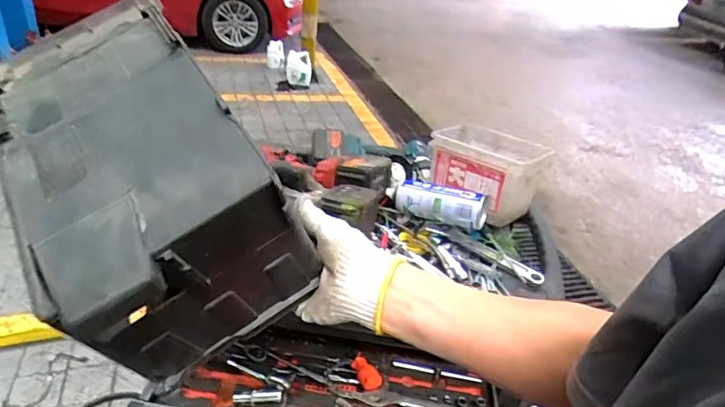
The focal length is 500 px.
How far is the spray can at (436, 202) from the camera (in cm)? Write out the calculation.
Edge pixels: (386, 192), (486, 214)
True span across the view ≈ 19.2 cm
Apparent span = √((486 - 386)² + (214 - 192)²) = 102 px
Depth = focal length × true span / apparent span = 500 × 19.2 / 102 = 94.1 cm
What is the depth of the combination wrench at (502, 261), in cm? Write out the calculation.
Edge pixels: (449, 233), (543, 283)
True span across the view ≈ 18.7 cm
Apparent span = √((543 - 449)² + (283 - 233)²) = 106 px
Depth = focal length × true span / apparent span = 500 × 18.7 / 106 = 88.2 cm
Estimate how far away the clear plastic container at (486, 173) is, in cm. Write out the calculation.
Edge pixels: (430, 143), (538, 180)
True span across the view ≈ 22.9 cm
Apparent span = √((538 - 430)² + (180 - 143)²) = 114 px
Depth = focal length × true span / apparent span = 500 × 22.9 / 114 = 100.4 cm
